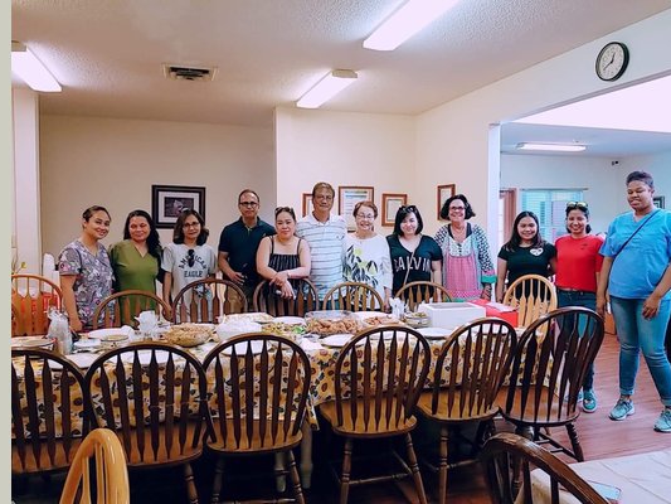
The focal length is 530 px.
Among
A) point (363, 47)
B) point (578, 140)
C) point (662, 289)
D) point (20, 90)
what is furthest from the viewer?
point (578, 140)

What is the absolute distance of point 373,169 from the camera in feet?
19.4

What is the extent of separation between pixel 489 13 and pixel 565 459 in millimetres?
2582

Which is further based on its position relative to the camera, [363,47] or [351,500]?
[363,47]

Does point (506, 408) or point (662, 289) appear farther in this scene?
point (662, 289)

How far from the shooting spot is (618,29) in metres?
3.37

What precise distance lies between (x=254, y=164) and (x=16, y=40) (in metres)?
3.47

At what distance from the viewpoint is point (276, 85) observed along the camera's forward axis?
15.4 ft

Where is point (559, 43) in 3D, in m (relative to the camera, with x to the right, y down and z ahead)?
(1.56, -1.45, 3.65)

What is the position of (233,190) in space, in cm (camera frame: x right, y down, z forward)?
(-130, -78, 675)

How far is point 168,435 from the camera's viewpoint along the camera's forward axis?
2.00 m

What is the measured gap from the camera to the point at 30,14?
10.1 feet

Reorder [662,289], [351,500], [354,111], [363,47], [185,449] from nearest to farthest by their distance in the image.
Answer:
[185,449]
[351,500]
[662,289]
[363,47]
[354,111]

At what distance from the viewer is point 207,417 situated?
2018mm

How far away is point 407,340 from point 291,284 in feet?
5.07

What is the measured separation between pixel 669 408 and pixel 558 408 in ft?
4.19

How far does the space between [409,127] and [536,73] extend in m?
2.02

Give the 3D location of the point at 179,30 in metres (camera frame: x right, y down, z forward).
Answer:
(-0.99, -1.40, 3.37)

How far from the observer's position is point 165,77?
14.5ft

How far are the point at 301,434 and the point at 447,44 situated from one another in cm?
279

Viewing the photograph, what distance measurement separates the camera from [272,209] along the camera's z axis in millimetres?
6928

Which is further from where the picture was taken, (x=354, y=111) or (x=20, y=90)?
(x=354, y=111)

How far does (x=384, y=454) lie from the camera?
2634 millimetres
